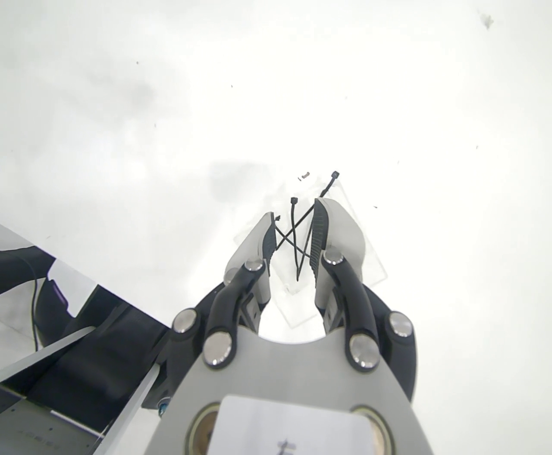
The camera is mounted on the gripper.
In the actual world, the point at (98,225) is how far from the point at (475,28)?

From the point at (98,225) to the point at (475,28) it is 0.387 m.

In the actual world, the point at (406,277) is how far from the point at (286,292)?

From the point at (406,277) to the point at (286,292) it is 0.127 m.

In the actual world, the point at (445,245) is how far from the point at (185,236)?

From the point at (445,245) to the point at (185,236) it is 0.264 m.

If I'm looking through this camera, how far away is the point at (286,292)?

The scene depth at the point at (286,292) is 0.200 m.

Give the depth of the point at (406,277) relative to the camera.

The point at (406,277) is at a depth of 0.204 m.

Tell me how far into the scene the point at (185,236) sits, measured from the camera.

The distance between the lens and the point at (185,236) is 0.187 m.

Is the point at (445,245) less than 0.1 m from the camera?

No.

